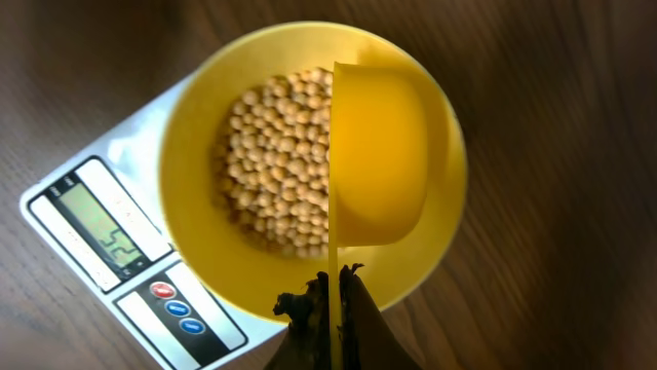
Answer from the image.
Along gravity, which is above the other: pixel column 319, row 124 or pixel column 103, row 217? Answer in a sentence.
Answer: Of pixel column 319, row 124 and pixel column 103, row 217, pixel column 319, row 124 is higher.
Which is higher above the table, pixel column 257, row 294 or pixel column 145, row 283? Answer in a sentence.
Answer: Of pixel column 257, row 294 and pixel column 145, row 283, pixel column 257, row 294 is higher.
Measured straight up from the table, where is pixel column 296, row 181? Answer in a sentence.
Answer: Measured up from the table, pixel column 296, row 181 is at 5.1 centimetres.
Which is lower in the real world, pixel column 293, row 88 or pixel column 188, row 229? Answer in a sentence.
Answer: Of pixel column 293, row 88 and pixel column 188, row 229, pixel column 293, row 88 is lower.
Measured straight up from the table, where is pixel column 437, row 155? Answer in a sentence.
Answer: Pixel column 437, row 155 is 7.9 centimetres above the table.
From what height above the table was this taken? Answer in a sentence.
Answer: The lens's height over the table is 20.8 centimetres.
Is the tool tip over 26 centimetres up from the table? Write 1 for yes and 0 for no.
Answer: 0
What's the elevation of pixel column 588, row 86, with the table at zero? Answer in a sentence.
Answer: Pixel column 588, row 86 is 0.0 centimetres above the table.
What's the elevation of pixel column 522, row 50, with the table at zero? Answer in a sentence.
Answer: Measured up from the table, pixel column 522, row 50 is at 0.0 centimetres.
